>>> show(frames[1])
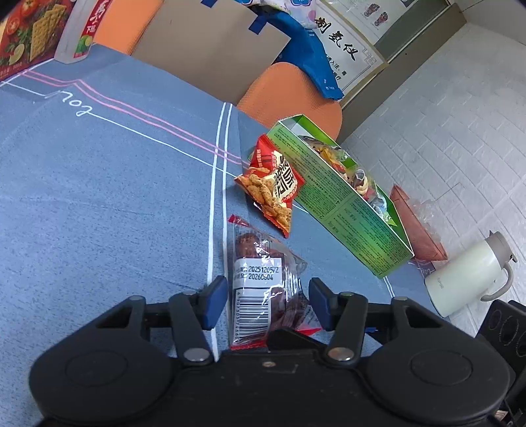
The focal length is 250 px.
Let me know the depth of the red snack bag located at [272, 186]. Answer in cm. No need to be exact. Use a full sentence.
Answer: In camera coordinates, the red snack bag located at [272, 186] has a depth of 24 cm.
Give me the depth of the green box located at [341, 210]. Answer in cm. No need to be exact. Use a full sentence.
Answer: The distance between the lens and the green box located at [341, 210] is 32 cm.
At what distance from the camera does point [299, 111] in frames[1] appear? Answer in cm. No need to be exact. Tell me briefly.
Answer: Point [299, 111] in frames[1] is at a depth of 70 cm.
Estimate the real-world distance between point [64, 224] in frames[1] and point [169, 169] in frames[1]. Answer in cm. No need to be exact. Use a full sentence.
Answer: The direct distance between point [64, 224] in frames[1] and point [169, 169] in frames[1] works out to 11 cm.
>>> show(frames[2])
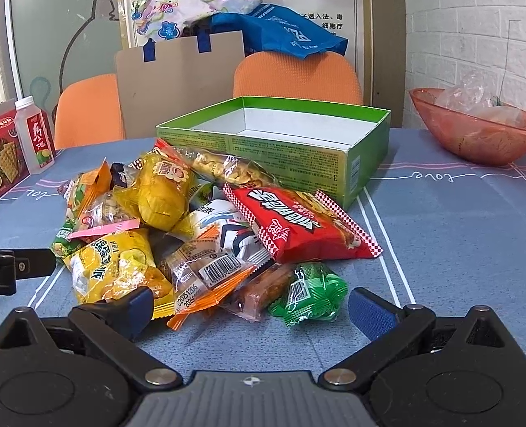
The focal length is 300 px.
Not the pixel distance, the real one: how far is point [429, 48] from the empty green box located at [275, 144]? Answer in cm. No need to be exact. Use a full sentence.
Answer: From point [429, 48] to the empty green box located at [275, 144] it is 82 cm.
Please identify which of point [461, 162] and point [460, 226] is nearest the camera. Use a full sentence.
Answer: Comparing point [461, 162] and point [460, 226], the smaller distance from the camera belongs to point [460, 226].
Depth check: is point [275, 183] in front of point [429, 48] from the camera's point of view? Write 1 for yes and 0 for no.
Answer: 1
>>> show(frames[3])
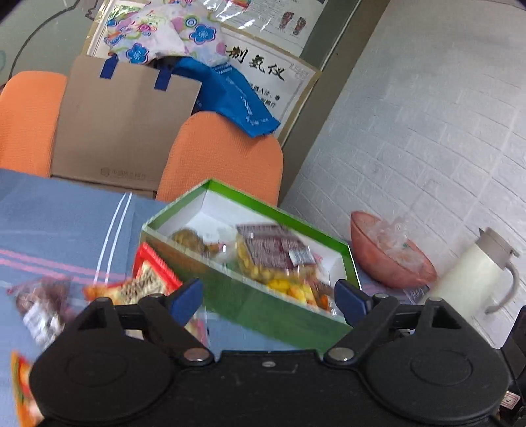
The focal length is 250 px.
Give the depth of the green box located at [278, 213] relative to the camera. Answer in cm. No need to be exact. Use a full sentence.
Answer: The camera sees the green box located at [278, 213] at a depth of 42 cm.
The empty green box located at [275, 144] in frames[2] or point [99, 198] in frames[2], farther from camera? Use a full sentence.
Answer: Given the empty green box located at [275, 144] in frames[2] and point [99, 198] in frames[2], the farther one from the lens is the empty green box located at [275, 144] in frames[2].
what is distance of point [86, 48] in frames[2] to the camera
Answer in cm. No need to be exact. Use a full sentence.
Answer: From where the picture was taken, point [86, 48] in frames[2] is about 102 cm away.
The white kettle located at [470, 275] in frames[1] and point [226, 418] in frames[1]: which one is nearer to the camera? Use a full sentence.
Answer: From the camera's viewpoint, the closer of the white kettle located at [470, 275] in frames[1] and point [226, 418] in frames[1] is point [226, 418] in frames[1].
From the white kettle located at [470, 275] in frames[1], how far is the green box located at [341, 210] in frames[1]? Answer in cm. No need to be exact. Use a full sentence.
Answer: In the real scene, the white kettle located at [470, 275] in frames[1] and the green box located at [341, 210] in frames[1] are separated by 43 cm, point to point.
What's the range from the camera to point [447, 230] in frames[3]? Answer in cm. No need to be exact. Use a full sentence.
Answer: Point [447, 230] in frames[3] appears at a camera distance of 52 cm.
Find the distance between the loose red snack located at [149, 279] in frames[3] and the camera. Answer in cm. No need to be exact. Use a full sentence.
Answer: Measured from the camera, the loose red snack located at [149, 279] in frames[3] is 21 cm away.
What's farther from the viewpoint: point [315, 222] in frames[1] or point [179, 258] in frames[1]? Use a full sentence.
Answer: Between point [179, 258] in frames[1] and point [315, 222] in frames[1], the one that lies farther from the camera is point [315, 222] in frames[1].
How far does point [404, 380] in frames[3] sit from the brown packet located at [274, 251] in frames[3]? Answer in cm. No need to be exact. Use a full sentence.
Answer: The Euclidean distance from the brown packet located at [274, 251] in frames[3] to point [404, 380] in frames[3] measures 23 cm.
